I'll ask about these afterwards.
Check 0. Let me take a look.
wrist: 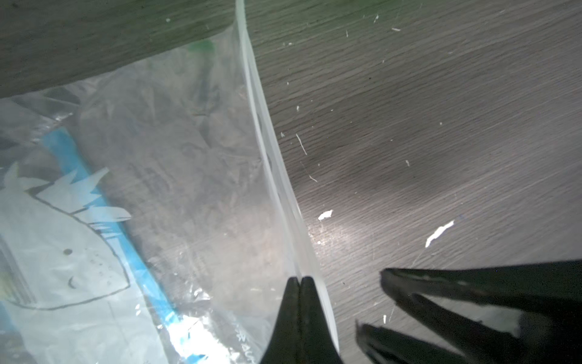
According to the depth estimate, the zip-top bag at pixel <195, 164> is 13.8 centimeters from the camera.
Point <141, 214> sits 13.5 centimeters from the camera.
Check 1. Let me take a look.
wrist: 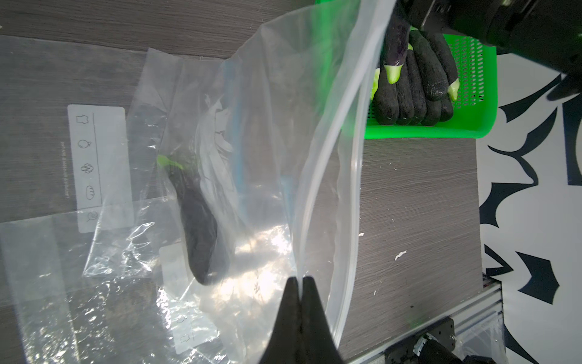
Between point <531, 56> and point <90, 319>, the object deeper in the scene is point <90, 319>.
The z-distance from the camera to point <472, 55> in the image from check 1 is 39.5 centimeters.
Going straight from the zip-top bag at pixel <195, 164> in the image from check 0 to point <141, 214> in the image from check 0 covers 4.7 centimeters.
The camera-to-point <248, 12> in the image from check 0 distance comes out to 13.3 centimeters.
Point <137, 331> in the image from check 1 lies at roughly 25.4 centimeters from the camera.
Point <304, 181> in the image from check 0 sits 15.5 centimeters from the camera.
